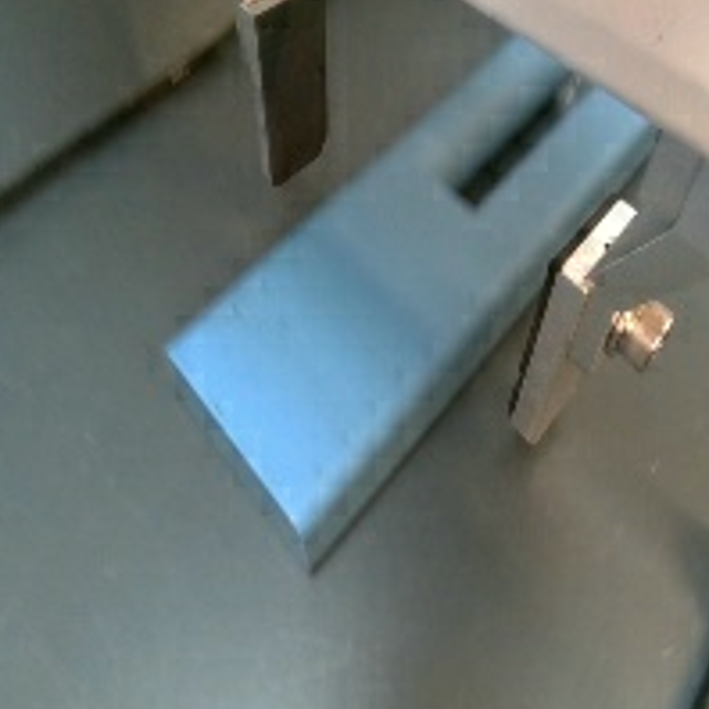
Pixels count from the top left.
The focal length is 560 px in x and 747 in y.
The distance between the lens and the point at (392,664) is 11.5 cm.
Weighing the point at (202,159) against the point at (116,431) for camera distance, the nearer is the point at (116,431).
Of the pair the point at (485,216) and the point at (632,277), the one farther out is the point at (485,216).
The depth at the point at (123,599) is 12.3 cm.
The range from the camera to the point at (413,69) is 20.8 cm.
